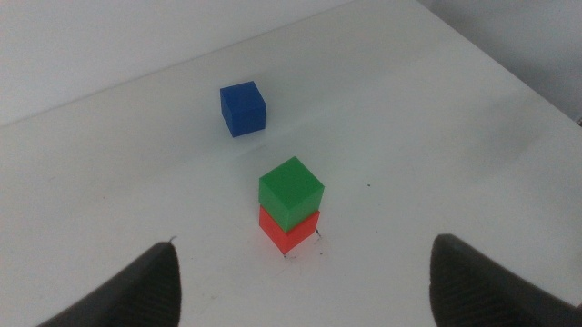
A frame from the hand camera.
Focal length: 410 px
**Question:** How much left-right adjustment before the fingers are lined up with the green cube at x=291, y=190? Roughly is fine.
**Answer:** 3 millimeters left

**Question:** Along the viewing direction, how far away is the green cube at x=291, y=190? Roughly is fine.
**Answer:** 423 millimeters

